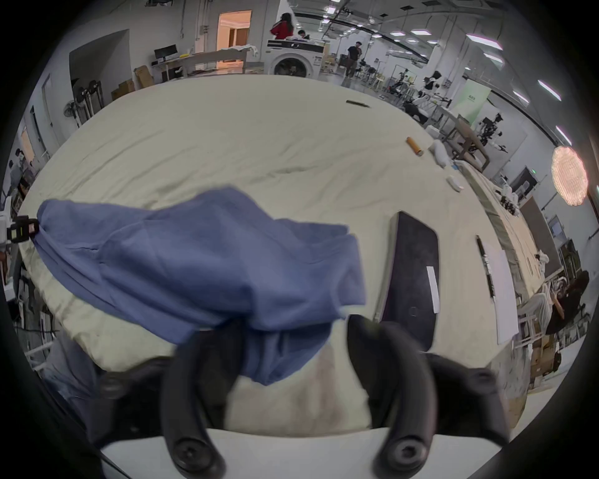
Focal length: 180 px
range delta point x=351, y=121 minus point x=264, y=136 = 108 mm.
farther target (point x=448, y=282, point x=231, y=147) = Point x=231, y=147.
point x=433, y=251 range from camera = 190 mm.
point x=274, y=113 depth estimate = 326 mm.
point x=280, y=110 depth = 338 mm.
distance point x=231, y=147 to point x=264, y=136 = 63 mm.
